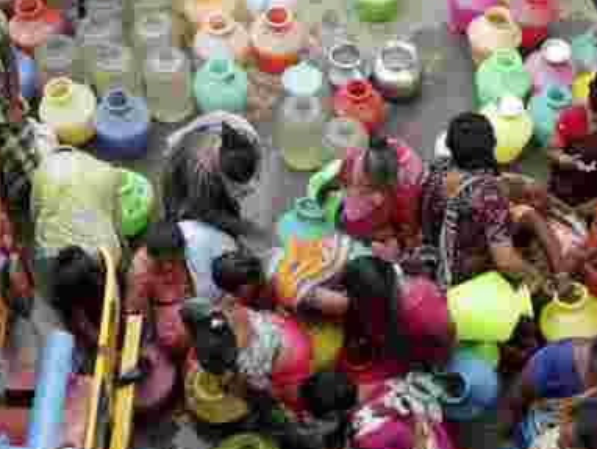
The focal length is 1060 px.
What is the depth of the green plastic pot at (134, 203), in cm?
569.1
